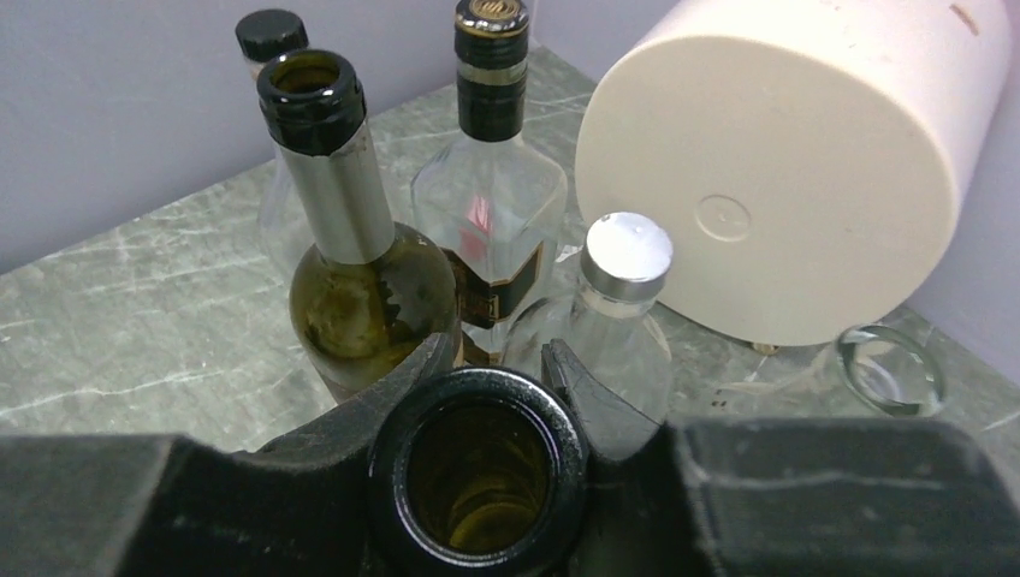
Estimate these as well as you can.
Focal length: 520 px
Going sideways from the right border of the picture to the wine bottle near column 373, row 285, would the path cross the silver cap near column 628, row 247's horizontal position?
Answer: Yes.
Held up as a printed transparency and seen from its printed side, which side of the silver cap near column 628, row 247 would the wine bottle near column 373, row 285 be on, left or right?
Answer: Left.
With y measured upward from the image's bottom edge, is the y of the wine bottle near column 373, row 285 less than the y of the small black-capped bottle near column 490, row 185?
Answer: Yes.
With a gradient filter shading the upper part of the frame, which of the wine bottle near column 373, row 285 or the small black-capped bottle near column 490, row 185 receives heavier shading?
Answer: The small black-capped bottle.
